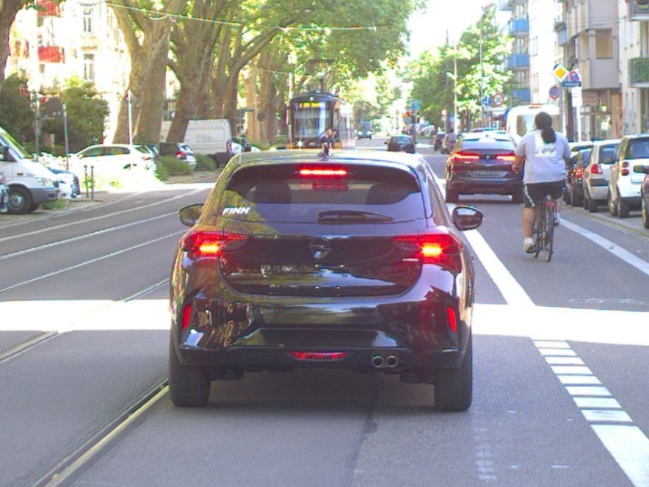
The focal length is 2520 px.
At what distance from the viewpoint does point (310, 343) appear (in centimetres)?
1322

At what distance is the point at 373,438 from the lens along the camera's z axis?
41.6ft

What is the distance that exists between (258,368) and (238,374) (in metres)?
0.46

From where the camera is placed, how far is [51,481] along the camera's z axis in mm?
11117

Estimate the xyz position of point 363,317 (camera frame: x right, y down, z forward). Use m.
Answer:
(0.20, 0.39, 13.18)

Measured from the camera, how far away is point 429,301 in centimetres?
1320

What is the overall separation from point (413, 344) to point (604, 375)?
3409 millimetres

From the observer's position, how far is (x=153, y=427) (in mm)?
13188

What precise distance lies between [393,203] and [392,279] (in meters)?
0.46

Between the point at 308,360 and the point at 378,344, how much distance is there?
0.38 m

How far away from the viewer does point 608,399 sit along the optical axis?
14859 millimetres

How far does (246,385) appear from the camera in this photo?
44.6 feet

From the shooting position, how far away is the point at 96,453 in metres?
12.4

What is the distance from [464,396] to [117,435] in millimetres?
1932

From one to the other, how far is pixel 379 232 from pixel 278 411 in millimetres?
1123

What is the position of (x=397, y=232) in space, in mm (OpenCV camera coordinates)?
(387, -57, 13344)

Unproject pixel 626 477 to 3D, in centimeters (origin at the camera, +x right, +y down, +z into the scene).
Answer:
(137, 106, 1143)

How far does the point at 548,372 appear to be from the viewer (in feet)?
54.0
